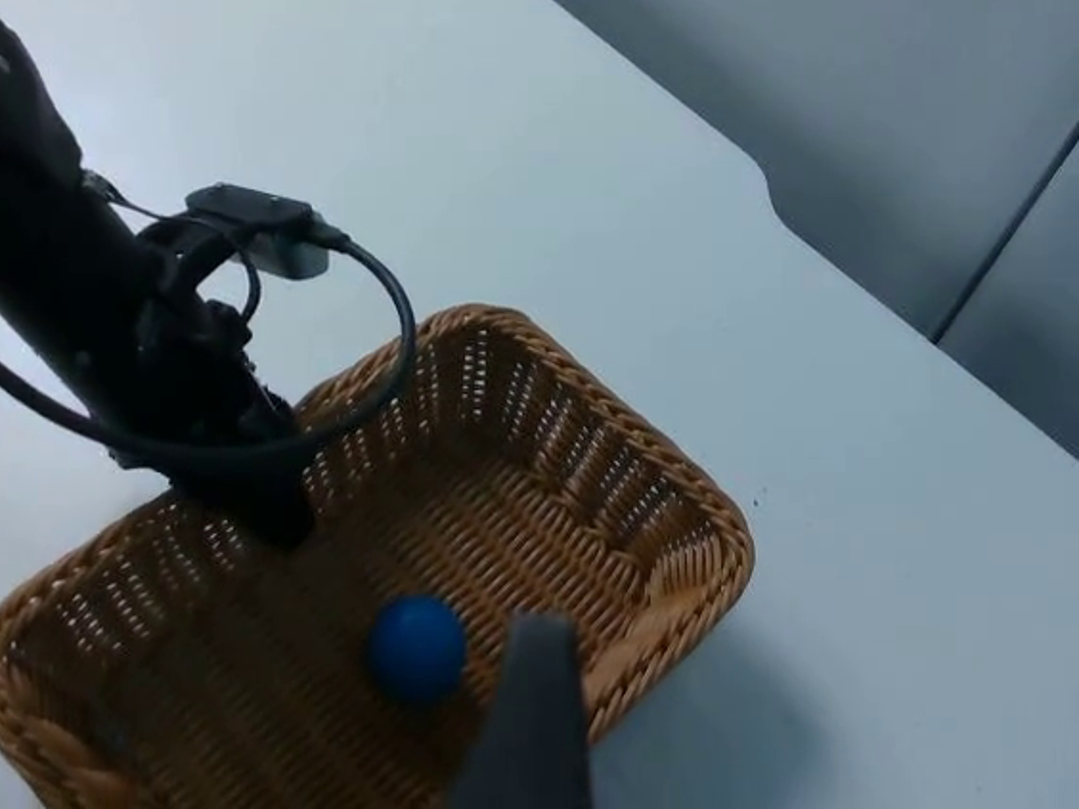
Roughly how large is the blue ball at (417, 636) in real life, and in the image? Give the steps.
Actual size ≈ 4.4 cm
Endpoints: (417, 597), (417, 702)
Size in the image = 702 − 597 = 105 px
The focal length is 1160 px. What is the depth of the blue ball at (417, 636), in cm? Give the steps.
Depth = focal length × actual size / size in the image = 1160 × 4.4 / 105 = 48.6 cm
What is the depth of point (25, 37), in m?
0.764
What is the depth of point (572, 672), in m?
0.103
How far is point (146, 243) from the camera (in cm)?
43.7
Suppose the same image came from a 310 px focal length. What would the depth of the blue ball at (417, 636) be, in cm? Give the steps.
Depth = focal length × actual size / size in the image = 310 × 4.4 / 105 = 13.0 cm
